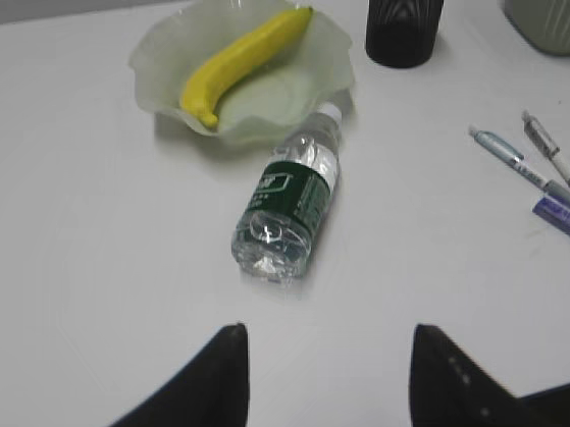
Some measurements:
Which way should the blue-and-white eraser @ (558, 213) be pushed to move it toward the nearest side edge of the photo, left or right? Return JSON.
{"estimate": "right"}
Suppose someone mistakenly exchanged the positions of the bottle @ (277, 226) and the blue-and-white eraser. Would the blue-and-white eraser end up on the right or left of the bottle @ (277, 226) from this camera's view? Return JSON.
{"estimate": "left"}
